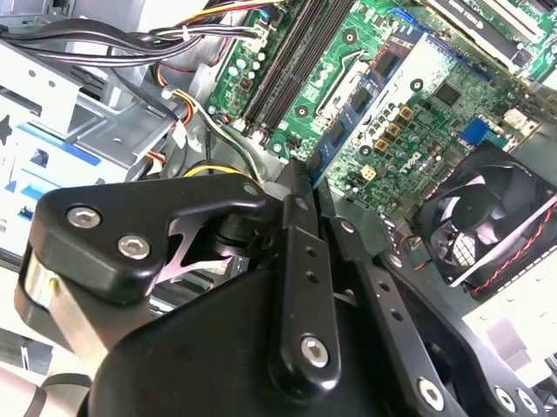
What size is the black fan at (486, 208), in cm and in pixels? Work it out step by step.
Physical span ≈ 9.3 cm
Edge pixels: (436, 265), (525, 167)
Span in pixels = √((525 - 436)² + (265 - 167)²) = 132 px
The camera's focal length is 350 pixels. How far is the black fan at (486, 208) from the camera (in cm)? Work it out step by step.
Depth = focal length × physical span / span in pixels = 350 × 9.3 / 132 = 24.7 cm
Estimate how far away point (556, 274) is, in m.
0.212
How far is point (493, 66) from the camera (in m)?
0.241
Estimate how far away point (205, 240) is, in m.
0.112
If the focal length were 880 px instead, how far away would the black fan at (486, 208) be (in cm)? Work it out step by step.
Depth = focal length × physical span / span in pixels = 880 × 9.3 / 132 = 62.0 cm
